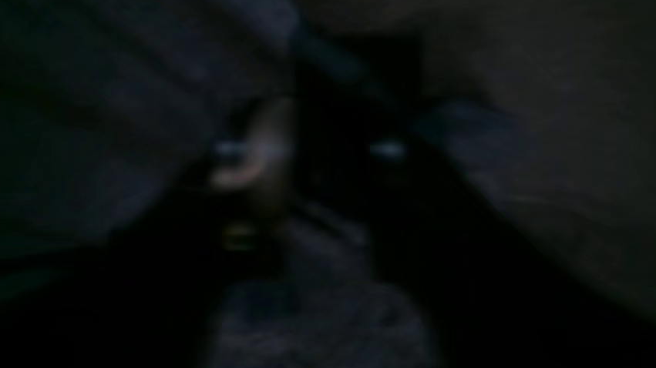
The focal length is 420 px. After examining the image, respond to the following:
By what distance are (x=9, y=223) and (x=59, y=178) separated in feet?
0.085

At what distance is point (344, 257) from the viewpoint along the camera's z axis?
15.1cm

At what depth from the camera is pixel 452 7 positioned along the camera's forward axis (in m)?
0.127

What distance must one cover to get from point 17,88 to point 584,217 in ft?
0.658

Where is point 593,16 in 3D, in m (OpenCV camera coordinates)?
(0.083, -0.052, 0.130)

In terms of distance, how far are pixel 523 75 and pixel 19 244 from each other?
0.589 feet

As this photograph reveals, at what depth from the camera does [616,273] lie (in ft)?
0.576

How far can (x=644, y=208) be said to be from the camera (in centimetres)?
16.2

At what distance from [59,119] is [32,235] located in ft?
0.146

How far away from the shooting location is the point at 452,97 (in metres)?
0.140

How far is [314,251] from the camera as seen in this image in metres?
0.150

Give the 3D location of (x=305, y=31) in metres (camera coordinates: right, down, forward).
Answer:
(-0.007, -0.045, 0.122)

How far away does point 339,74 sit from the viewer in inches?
4.96

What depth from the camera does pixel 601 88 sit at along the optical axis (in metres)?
0.140

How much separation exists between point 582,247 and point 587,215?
0.015 m

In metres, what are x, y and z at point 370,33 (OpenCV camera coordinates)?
(0.013, -0.047, 0.130)

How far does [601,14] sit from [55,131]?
0.575ft

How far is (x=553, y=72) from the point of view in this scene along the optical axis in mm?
138

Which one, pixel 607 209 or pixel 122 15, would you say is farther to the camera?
pixel 607 209
